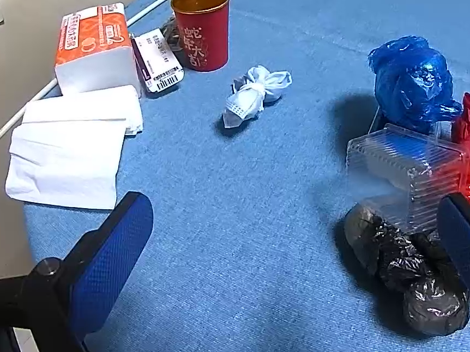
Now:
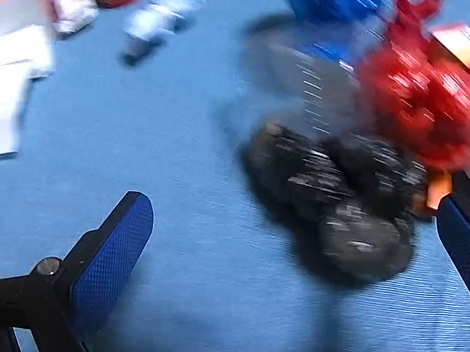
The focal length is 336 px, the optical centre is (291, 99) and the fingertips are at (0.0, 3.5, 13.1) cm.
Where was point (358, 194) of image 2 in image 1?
[434, 273]
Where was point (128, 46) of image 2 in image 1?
[226, 119]
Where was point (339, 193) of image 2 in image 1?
[421, 272]
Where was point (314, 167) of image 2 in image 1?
[405, 253]
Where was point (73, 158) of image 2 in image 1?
[172, 221]
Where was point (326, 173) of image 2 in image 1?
[412, 257]
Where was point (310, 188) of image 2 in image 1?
[401, 269]
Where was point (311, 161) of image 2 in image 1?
[402, 247]
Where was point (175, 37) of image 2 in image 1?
[266, 112]
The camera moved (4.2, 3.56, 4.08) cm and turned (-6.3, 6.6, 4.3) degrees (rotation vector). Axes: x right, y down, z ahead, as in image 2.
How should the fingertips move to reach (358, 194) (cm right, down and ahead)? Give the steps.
In image 1: (434, 273)
Lens distortion: too large to triangulate
Estimated depth ≈ 14.5 cm
Right of the camera ≈ 3.0 cm
Down from the camera ≈ 4.3 cm
From the fingertips = (right, down, depth) - fingertips = (3.0, 4.3, 14.5) - (0.0, 3.5, 13.1) = (3.0, 0.8, 1.4) cm
Between the fingers? maybe
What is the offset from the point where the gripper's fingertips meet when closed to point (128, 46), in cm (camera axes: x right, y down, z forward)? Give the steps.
In image 1: (226, 119)
Lens distortion: too large to triangulate
Estimated depth ≈ 24.4 cm
Right of the camera ≈ -13.1 cm
Down from the camera ≈ -4.3 cm
From the fingertips = (right, down, depth) - fingertips = (-13.1, -4.3, 24.4) - (0.0, 3.5, 13.1) = (-13.1, -7.8, 11.3) cm
Between the fingers? no
